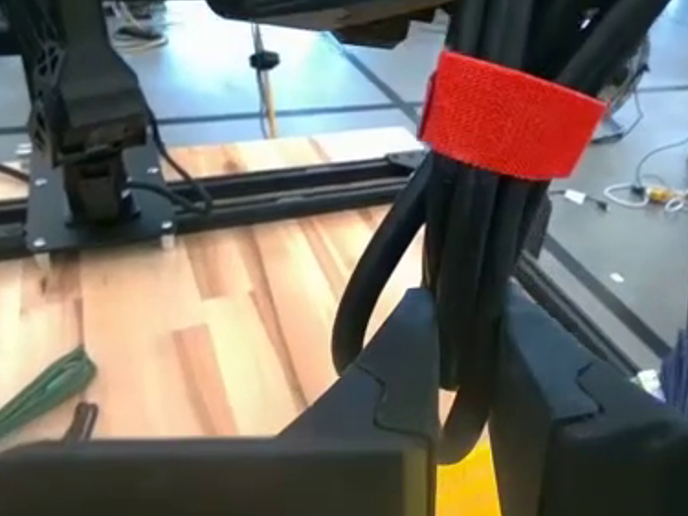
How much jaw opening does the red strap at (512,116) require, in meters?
0.015 m

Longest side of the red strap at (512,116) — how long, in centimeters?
2.5 cm

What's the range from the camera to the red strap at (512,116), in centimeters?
8.5 cm

